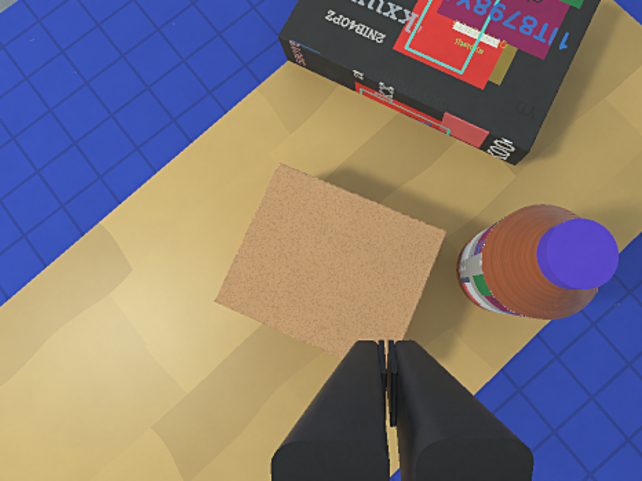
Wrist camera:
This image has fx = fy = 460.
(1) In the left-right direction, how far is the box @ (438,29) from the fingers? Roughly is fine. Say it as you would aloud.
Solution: right by fifty-one millimetres
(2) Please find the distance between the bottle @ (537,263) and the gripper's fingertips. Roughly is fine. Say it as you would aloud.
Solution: one hundred fifteen millimetres
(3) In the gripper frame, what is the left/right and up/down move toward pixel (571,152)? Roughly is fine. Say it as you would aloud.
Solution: right by one hundred fifty-five millimetres, then up by nineteen millimetres
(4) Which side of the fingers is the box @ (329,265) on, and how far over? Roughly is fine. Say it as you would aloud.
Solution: left by twenty-five millimetres
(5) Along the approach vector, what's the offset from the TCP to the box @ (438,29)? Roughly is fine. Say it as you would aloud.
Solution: two hundred fifty-one millimetres
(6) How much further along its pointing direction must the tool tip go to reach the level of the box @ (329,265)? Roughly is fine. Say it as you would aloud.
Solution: one hundred sixty-two millimetres
